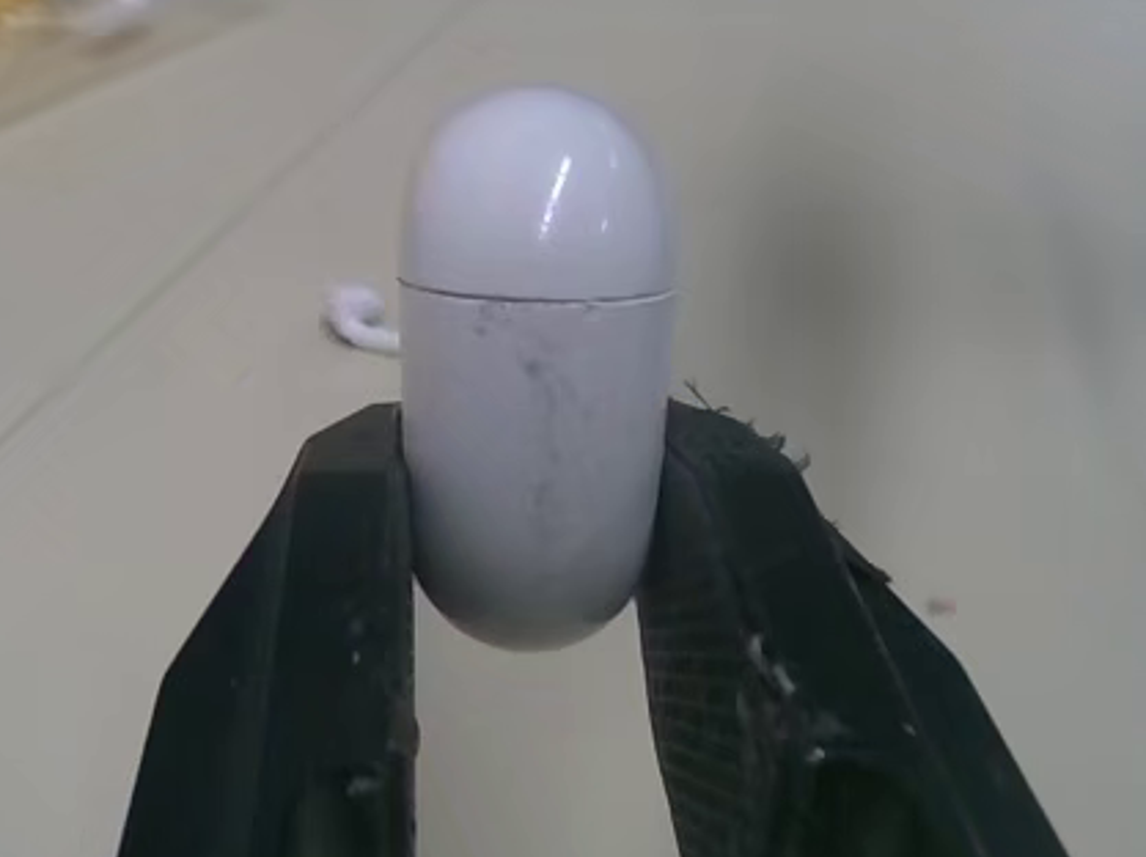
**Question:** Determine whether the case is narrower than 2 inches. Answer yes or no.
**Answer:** Yes.

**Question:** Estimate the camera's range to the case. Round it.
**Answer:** 3 inches.

